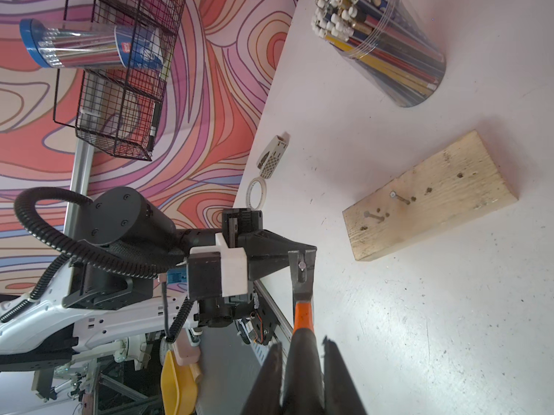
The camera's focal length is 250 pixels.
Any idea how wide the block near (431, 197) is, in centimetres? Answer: Close to 8.5 centimetres.
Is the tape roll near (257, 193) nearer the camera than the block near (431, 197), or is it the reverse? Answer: It looks like the block is nearer.
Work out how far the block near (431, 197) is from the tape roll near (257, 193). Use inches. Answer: I'd say 18.6 inches.
